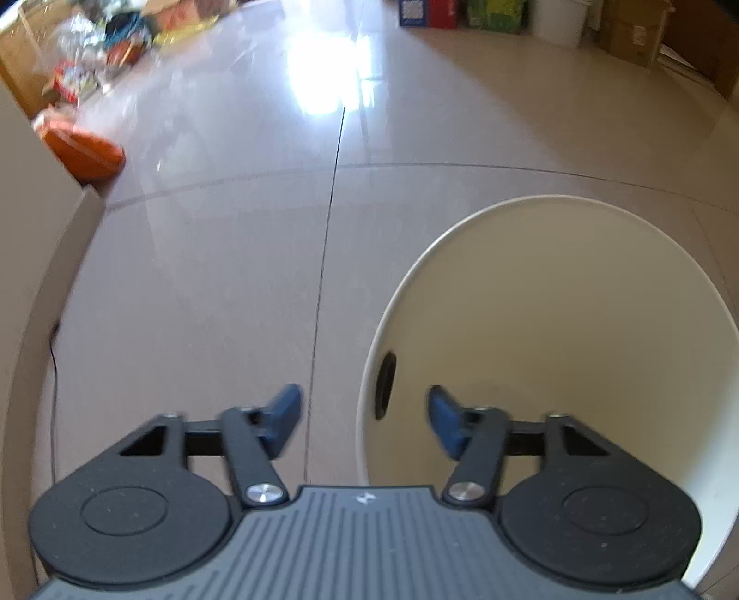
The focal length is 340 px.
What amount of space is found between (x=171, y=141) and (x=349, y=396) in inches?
29.82

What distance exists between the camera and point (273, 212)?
0.532 metres

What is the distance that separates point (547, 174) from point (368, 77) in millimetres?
496

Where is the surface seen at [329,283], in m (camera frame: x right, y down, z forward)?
(-0.050, -0.039, 0.466)

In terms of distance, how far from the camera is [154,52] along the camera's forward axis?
4.010 feet

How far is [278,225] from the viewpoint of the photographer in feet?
1.701

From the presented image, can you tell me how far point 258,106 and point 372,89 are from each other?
0.275m

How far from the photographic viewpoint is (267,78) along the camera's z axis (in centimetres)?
76.8

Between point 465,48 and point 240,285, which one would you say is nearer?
point 240,285

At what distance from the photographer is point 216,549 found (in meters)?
0.042

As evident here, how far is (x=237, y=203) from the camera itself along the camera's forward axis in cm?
55.1

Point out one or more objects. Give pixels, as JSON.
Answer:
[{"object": "bin", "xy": [577, 323]}]

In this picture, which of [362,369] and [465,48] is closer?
[362,369]

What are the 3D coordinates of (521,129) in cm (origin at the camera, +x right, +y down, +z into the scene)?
(32.2, -37.9, 59.1)

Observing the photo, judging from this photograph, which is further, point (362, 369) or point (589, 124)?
point (589, 124)

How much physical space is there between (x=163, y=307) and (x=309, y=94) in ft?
1.917

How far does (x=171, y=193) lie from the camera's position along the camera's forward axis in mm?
590

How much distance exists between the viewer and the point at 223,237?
0.521 metres
